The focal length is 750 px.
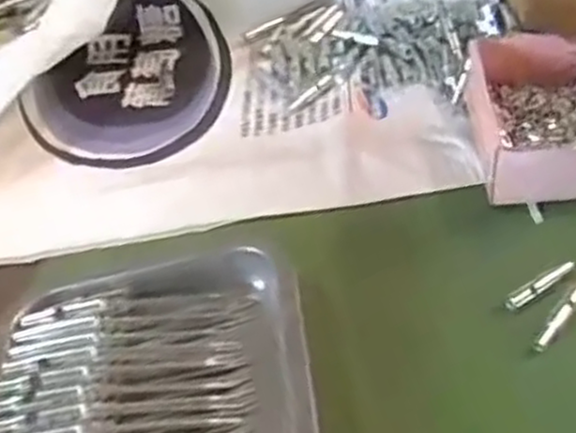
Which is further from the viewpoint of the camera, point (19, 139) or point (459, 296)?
point (19, 139)

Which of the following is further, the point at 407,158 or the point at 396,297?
the point at 407,158

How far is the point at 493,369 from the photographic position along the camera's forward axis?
438mm

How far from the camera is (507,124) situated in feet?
1.813

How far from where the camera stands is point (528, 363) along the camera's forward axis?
435 millimetres

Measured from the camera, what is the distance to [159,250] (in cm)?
54.3

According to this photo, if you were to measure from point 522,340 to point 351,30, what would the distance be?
37.7cm

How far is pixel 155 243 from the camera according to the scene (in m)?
0.555

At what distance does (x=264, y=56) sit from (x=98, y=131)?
16.4cm

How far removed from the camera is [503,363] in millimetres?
440

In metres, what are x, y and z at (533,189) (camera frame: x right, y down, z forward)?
(0.168, -0.018, 0.498)

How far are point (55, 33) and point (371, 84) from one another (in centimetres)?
26.6

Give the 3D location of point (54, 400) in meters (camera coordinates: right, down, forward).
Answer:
(-0.126, 0.100, 0.434)

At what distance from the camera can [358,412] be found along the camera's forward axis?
0.431 metres

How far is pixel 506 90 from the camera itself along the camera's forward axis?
0.575 meters

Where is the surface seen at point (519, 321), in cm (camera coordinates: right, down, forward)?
(14.4, 6.6, 45.6)

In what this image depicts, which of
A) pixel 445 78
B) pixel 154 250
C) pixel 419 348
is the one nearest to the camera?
pixel 419 348

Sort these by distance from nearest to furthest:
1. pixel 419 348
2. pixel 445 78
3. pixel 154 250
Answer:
pixel 419 348 < pixel 154 250 < pixel 445 78

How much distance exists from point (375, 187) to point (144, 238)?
173 mm

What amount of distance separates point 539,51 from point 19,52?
16.66 inches

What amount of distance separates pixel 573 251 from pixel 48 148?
0.440 metres

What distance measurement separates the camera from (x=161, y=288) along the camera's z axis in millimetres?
504
